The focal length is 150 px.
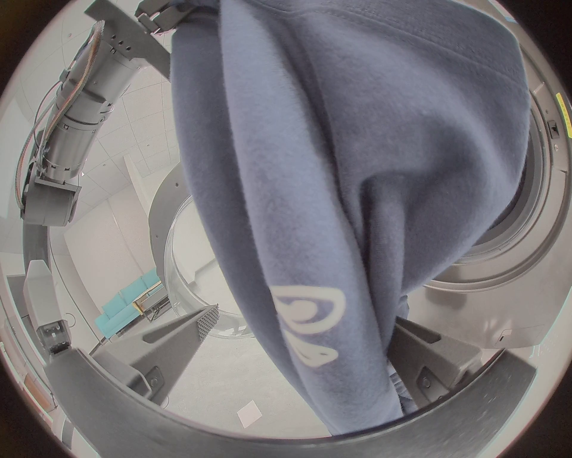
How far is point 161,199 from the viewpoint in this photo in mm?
282

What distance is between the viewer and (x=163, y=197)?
28.1 cm

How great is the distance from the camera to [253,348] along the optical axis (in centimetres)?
62.0

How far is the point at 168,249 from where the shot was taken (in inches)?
11.57

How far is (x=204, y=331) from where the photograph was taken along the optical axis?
7.5 cm

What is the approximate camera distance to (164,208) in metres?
0.29

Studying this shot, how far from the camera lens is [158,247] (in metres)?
0.30

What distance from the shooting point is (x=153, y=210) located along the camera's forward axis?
287 mm

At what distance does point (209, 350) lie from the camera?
684 millimetres
